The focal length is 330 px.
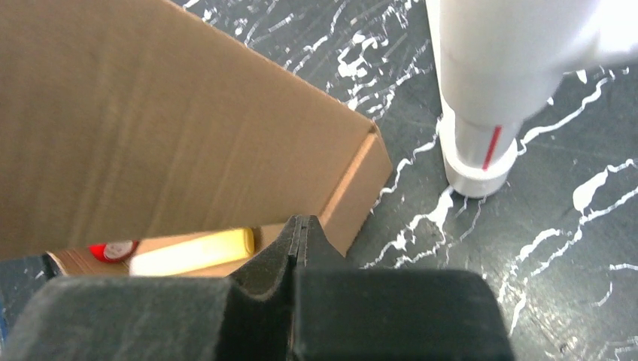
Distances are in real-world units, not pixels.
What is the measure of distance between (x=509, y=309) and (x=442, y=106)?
0.14m

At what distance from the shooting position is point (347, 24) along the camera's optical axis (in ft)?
0.92

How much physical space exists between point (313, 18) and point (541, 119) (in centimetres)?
20.5

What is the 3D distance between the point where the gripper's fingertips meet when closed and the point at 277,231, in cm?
10.1

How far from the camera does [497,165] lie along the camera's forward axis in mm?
155

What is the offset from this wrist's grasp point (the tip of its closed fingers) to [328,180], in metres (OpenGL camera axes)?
(0.012, 0.019, -0.006)

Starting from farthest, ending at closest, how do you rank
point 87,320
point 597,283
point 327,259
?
point 597,283 → point 327,259 → point 87,320

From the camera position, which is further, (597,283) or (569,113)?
(569,113)

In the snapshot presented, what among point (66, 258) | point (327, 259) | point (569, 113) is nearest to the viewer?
point (327, 259)

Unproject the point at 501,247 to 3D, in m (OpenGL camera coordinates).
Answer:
(0.107, -0.038, -0.191)

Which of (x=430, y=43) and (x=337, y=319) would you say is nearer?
(x=337, y=319)

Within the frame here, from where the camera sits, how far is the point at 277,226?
245 mm

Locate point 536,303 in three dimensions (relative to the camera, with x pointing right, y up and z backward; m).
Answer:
(0.119, -0.066, -0.178)

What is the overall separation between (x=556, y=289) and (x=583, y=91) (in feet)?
0.40

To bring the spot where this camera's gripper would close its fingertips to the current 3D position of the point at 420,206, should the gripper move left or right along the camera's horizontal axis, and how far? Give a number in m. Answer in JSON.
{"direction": "right", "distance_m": 0.074}

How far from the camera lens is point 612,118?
0.19 meters

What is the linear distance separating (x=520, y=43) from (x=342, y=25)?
0.24 m

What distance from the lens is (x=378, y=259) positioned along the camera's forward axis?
0.21m

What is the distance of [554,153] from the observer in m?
0.20

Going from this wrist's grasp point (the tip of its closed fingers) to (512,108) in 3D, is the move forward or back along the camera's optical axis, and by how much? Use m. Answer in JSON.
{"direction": "back", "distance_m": 0.060}

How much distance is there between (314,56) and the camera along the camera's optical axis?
11.16 inches

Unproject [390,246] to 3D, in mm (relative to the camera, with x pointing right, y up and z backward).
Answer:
(47, -41, -214)

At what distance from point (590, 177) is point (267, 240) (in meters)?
0.21

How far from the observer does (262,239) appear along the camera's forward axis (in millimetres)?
249

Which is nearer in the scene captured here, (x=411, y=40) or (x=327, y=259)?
(x=327, y=259)

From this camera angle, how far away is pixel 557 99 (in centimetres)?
20.3

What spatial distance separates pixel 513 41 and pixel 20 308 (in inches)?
18.20
